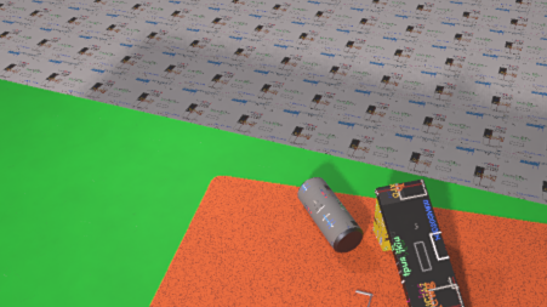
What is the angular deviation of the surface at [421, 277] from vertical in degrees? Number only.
65
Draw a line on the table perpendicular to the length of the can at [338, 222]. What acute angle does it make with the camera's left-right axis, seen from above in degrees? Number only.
22
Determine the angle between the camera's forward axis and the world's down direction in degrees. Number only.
50
